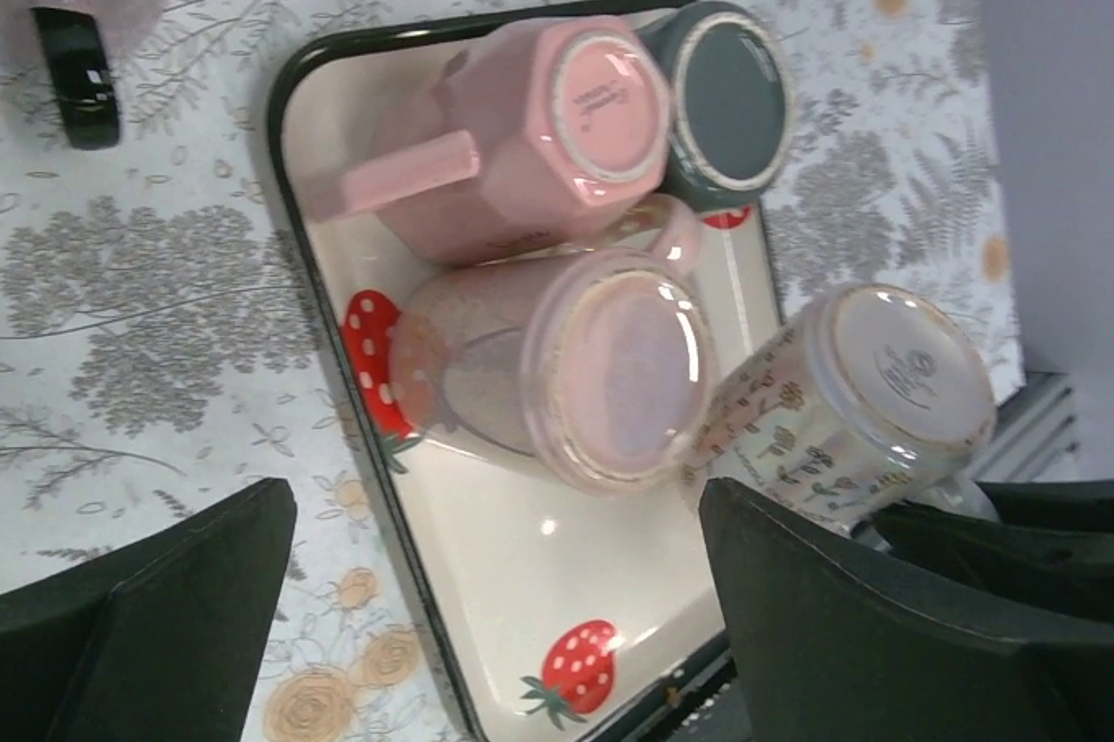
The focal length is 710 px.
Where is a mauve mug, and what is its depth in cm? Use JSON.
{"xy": [520, 149], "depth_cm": 22.2}
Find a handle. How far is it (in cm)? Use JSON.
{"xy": [438, 162], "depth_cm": 23.4}
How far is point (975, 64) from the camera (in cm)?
54.2
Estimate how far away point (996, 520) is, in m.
0.28
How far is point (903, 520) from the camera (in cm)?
28.6
